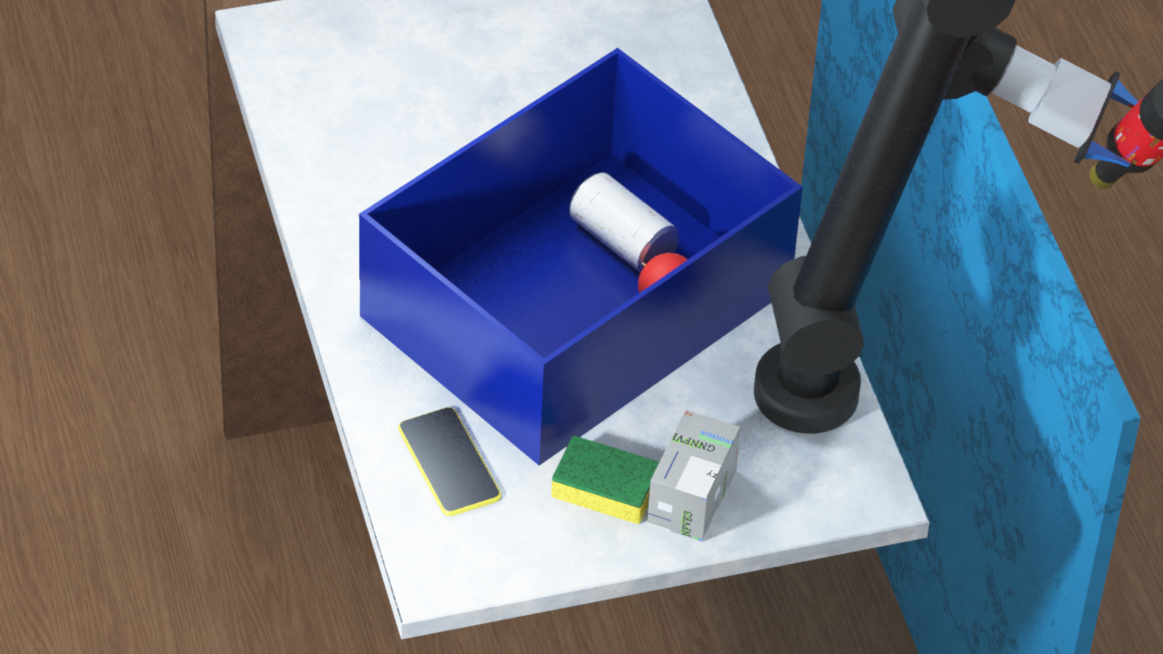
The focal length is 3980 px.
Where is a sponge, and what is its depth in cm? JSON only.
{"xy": [604, 480], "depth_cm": 435.4}
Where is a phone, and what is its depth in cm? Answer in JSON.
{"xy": [449, 461], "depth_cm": 439.8}
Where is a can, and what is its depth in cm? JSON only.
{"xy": [621, 221], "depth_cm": 457.6}
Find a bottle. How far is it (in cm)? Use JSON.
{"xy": [1134, 140], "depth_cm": 420.1}
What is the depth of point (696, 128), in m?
4.565
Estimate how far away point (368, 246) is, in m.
4.445
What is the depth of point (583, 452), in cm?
437.9
